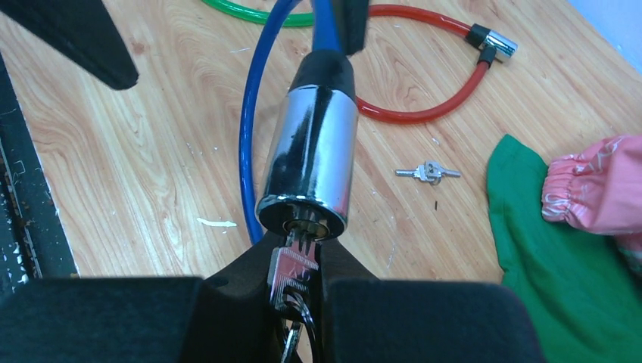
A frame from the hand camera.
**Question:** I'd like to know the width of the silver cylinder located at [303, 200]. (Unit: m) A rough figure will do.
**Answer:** 0.02 metres

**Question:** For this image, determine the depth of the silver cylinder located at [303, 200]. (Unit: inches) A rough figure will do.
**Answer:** 3 inches

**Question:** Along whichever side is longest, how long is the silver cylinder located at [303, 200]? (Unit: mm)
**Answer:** 41 millimetres

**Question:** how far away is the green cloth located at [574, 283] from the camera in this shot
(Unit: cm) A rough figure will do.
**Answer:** 31 centimetres

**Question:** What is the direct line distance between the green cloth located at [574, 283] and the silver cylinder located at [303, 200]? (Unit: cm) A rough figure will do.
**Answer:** 36 centimetres

